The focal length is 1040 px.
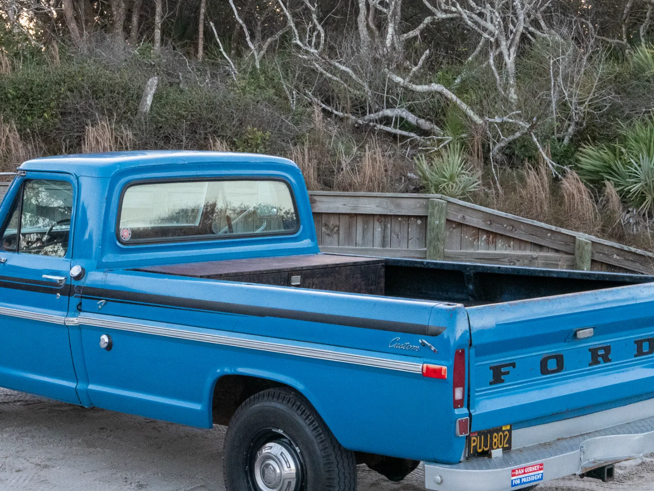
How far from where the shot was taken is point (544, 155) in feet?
47.3

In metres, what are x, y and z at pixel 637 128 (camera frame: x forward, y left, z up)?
(14.27, -4.16, 1.57)

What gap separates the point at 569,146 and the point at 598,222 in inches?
79.7

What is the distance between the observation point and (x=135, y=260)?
5.76 m

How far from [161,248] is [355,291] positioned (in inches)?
49.3

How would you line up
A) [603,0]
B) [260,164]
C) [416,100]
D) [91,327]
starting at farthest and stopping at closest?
1. [603,0]
2. [416,100]
3. [260,164]
4. [91,327]

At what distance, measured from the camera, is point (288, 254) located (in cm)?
671

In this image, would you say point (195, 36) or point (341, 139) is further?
point (195, 36)

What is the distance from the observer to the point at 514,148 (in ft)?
50.1

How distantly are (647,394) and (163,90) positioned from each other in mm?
12072

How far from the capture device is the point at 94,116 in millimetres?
15113

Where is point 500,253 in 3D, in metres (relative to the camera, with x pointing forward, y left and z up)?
(12.60, -2.07, -0.10)

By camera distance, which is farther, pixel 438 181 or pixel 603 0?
pixel 603 0

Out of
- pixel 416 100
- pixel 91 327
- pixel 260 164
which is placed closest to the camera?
pixel 91 327

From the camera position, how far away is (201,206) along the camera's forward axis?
6273 millimetres

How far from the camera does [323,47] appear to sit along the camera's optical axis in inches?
714

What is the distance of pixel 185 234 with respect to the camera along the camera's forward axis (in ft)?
20.2

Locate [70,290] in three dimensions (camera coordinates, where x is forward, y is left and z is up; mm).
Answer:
(5646, 1414, -247)

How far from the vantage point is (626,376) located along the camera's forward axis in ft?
16.4

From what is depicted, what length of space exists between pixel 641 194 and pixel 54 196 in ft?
31.5

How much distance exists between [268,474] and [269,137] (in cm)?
1049

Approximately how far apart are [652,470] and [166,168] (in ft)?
11.2

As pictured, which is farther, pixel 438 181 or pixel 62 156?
pixel 438 181
